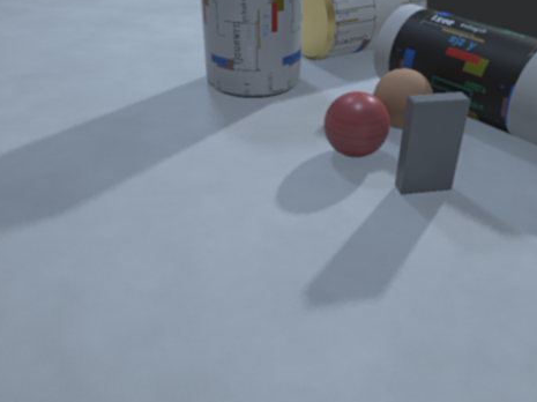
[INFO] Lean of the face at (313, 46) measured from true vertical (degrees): 0
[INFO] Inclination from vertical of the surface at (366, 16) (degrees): 8
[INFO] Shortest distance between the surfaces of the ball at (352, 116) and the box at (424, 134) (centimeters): 2.1
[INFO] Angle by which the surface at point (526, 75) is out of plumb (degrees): 35
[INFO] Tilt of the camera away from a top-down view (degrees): 55
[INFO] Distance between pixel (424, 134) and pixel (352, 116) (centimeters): 4.5
